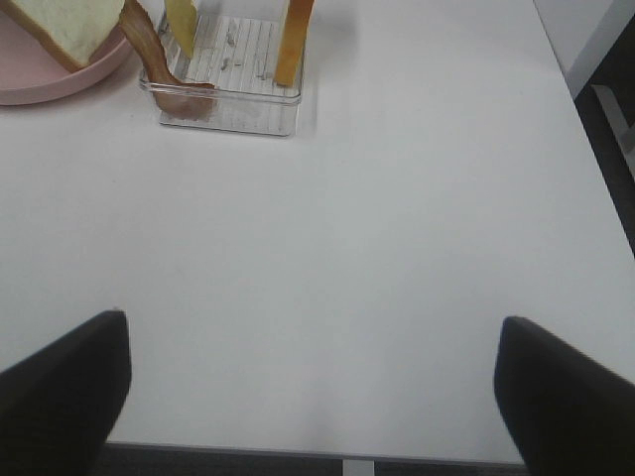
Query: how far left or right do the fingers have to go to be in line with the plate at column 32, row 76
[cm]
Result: left by 24.6 cm
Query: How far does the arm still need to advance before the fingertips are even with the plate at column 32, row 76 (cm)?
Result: 36.5 cm
